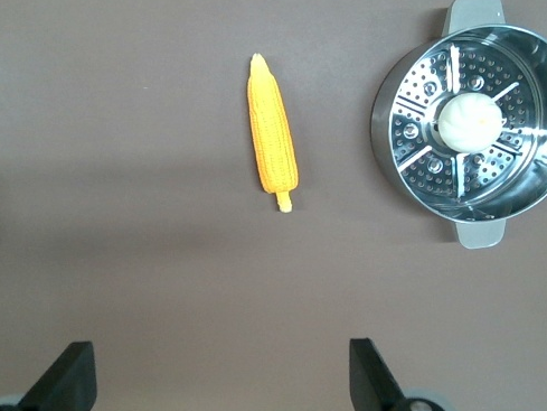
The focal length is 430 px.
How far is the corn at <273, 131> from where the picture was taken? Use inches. 21.3 inches
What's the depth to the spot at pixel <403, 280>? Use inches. 24.9 inches
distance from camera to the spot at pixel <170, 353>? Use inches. 25.0 inches
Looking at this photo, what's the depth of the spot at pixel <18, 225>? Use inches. 23.0 inches
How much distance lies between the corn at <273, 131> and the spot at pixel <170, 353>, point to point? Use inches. 14.1 inches
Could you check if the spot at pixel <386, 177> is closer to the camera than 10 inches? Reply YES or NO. NO
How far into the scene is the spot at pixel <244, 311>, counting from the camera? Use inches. 24.8 inches
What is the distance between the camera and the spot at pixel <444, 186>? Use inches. 22.8 inches
